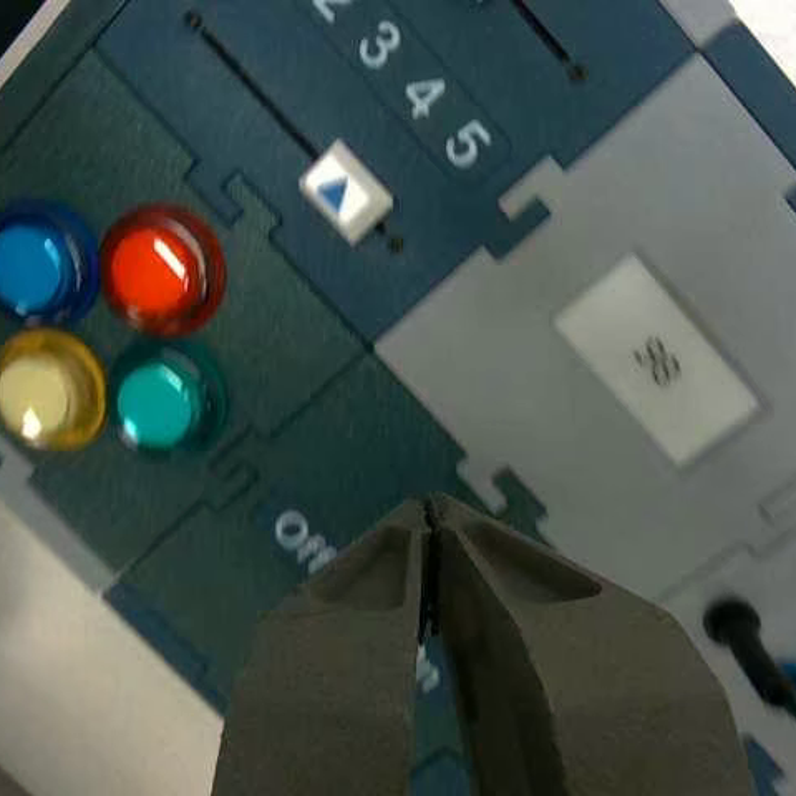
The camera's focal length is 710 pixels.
The span of the bottom slider near (349, 191) from edge to edge is 1.9 centimetres.
